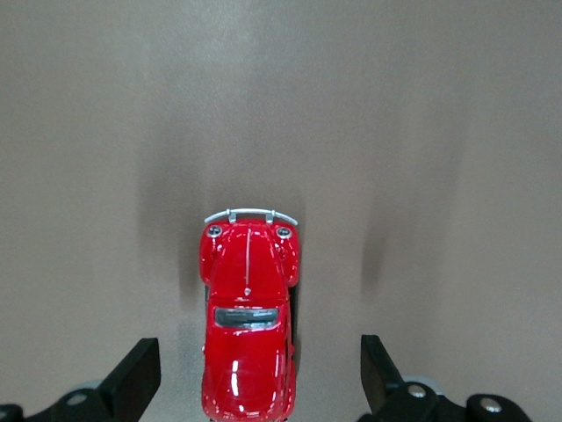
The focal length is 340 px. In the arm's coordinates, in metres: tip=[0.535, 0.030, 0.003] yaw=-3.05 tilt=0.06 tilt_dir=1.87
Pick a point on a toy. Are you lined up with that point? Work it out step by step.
Toy: at (249, 316)
Where the gripper would land: (262, 343)
Offset right in the picture ≈ -0.004 m
Offset up in the picture ≈ 0.021 m
Picture right, in the arm's axes = (cos(yaw), sin(yaw)) = (cos(-3.05), sin(-3.05)) = (-0.996, -0.091)
Picture up, in the arm's axes = (-sin(yaw), cos(yaw)) = (0.091, -0.996)
Move = offset right × picture right + offset up × picture up = -0.004 × (-0.996, -0.091) + 0.021 × (0.091, -0.996) = (0.006, -0.021) m
New position = tip + move = (0.535, 0.030) + (0.006, -0.021) = (0.541, 0.009) m
Length of the move = √(0.006² + (-0.021)²) = 0.022 m
Lined up (within 0.02 m)? 0.022 ≥ 0.02, so no
